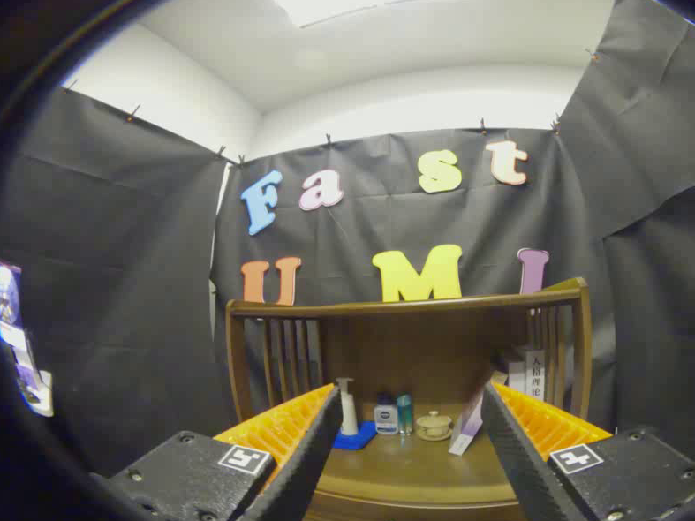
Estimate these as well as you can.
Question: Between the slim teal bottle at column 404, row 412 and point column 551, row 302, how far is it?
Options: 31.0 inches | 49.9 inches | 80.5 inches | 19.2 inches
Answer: 19.2 inches

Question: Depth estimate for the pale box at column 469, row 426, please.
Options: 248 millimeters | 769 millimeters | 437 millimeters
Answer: 437 millimeters

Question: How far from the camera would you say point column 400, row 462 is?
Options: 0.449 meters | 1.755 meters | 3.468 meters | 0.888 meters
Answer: 0.449 meters

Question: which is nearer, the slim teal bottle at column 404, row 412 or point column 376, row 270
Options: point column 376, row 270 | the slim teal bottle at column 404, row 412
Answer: the slim teal bottle at column 404, row 412

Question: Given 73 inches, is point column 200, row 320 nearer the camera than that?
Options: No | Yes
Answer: Yes

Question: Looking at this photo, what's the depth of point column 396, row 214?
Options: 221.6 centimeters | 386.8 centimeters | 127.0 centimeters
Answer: 127.0 centimeters

